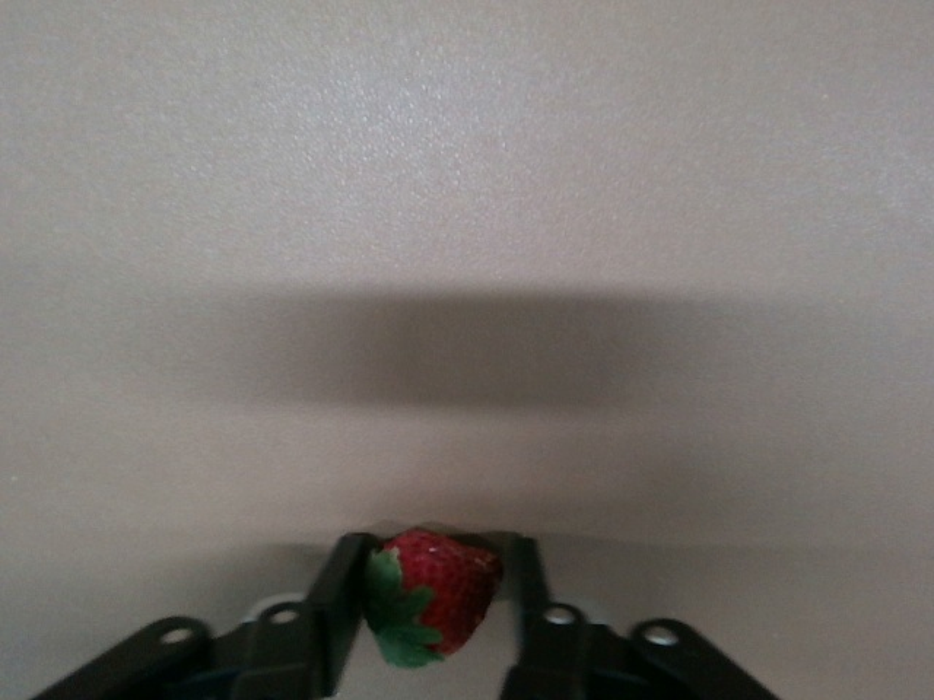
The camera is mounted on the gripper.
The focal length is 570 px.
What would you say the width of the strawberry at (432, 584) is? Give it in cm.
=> 3.1 cm
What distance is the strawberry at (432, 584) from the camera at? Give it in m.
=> 0.134 m
